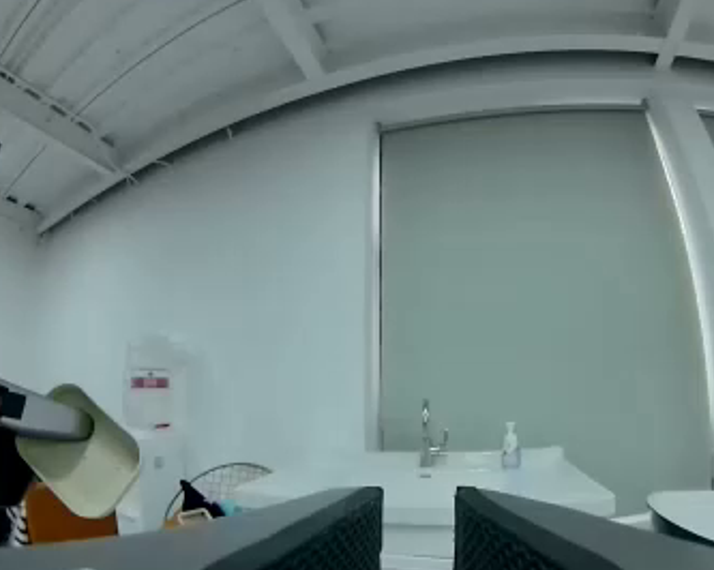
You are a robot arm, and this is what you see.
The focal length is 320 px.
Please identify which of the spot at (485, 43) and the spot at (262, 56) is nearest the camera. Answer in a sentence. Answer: In the depth comparison of the spot at (485, 43) and the spot at (262, 56), the closer one is the spot at (485, 43).
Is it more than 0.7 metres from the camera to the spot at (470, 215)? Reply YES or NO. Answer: YES.
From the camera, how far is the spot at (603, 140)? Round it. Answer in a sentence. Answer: The distance between the camera and the spot at (603, 140) comes out to 1.4 metres.
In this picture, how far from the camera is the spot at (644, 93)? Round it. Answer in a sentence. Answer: Relative to the camera, the spot at (644, 93) sits at a depth of 1.3 metres.
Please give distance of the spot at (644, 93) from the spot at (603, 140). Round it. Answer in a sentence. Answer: The actual distance between the spot at (644, 93) and the spot at (603, 140) is close to 0.4 metres.
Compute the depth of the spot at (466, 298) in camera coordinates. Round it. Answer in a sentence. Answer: The distance between the lens and the spot at (466, 298) is 1.4 metres.
